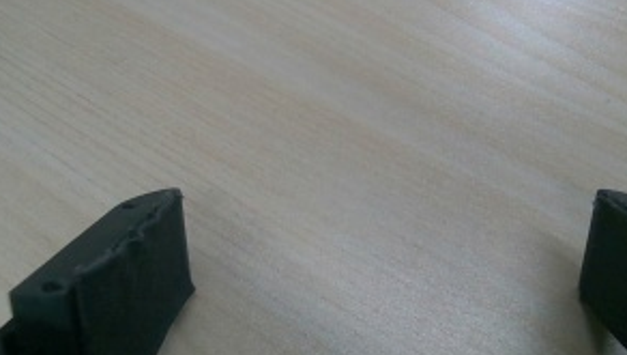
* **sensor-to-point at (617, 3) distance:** 140 mm
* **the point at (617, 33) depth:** 134 mm
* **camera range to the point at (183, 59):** 138 mm
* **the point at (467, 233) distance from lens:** 109 mm
